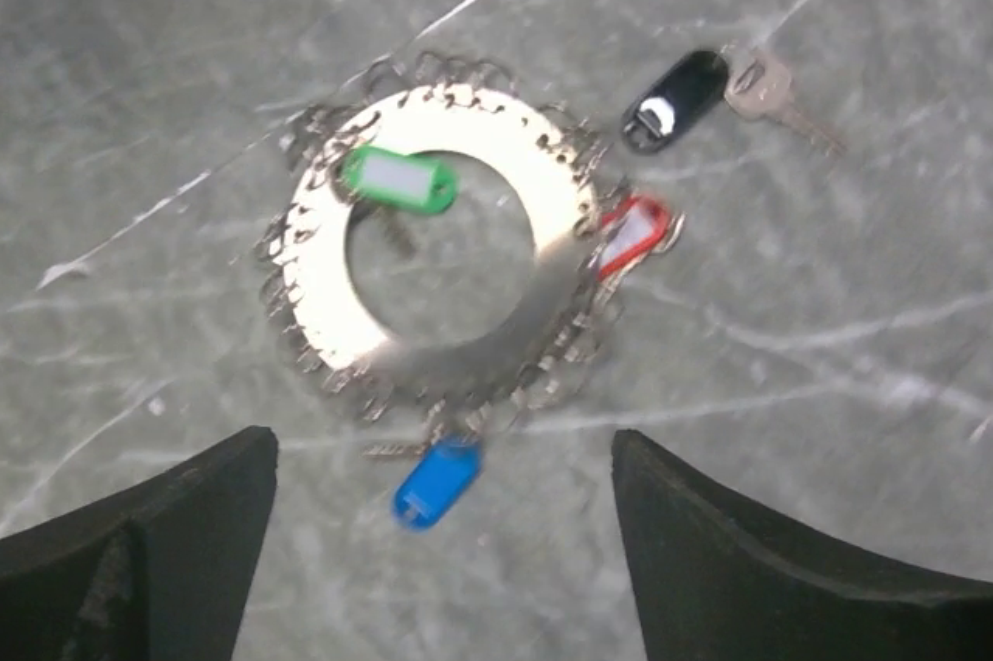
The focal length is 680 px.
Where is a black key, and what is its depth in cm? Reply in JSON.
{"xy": [664, 112], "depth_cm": 27.4}
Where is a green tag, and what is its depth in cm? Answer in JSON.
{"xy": [410, 182], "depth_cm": 29.3}
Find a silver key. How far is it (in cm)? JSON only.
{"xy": [756, 96], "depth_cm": 27.0}
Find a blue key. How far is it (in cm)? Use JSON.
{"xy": [446, 470], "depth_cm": 29.6}
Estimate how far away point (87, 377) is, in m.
0.34
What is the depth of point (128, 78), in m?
0.33
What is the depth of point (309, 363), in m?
0.31
